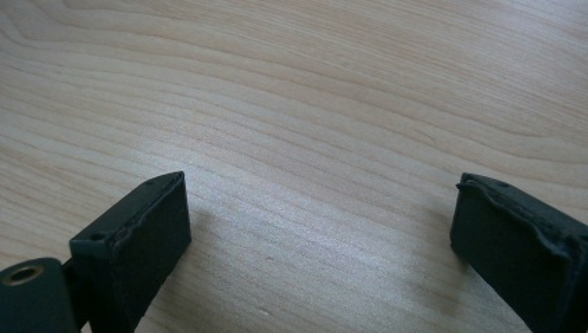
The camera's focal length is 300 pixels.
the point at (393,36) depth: 13.8 cm
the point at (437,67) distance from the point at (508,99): 3.1 cm
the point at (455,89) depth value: 12.4 cm
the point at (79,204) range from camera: 10.4 cm
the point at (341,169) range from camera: 10.9 cm
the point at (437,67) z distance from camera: 12.9 cm
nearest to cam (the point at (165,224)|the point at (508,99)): the point at (165,224)
